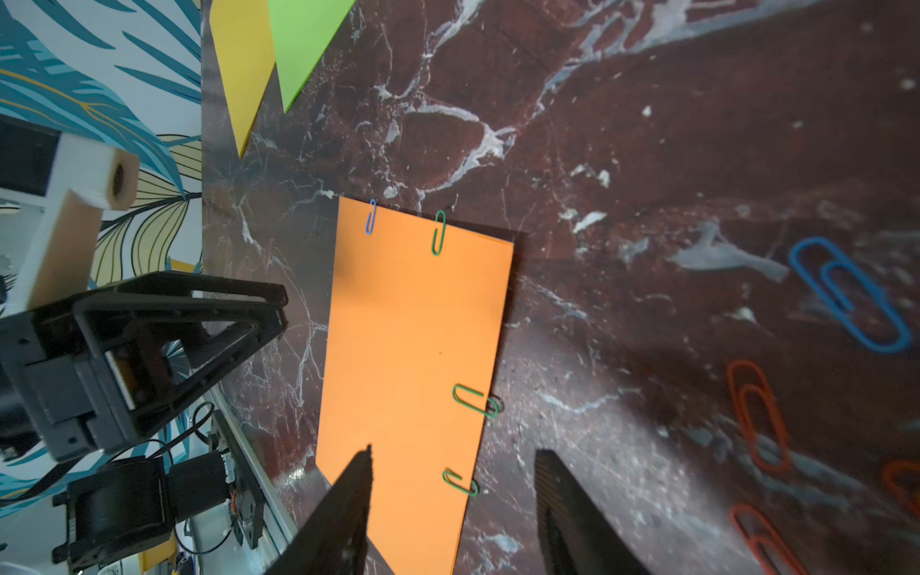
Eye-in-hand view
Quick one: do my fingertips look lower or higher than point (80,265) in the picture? Lower
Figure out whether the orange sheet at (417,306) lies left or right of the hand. Left
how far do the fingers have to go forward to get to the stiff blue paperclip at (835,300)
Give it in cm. 0.7 cm
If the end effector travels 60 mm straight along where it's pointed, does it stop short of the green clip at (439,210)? Yes
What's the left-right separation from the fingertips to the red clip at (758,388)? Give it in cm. Right: 8.3 cm
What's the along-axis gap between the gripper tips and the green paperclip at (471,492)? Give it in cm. 3.9 cm
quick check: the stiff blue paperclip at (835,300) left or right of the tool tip Right
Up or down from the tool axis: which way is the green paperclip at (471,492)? Down
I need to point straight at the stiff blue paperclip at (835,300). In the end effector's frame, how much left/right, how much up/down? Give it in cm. Right: 9.3 cm, up: 4.9 cm
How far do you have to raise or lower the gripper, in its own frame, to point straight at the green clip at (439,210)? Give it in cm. Up: 4.4 cm
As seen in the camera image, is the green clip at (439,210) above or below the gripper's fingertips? Above
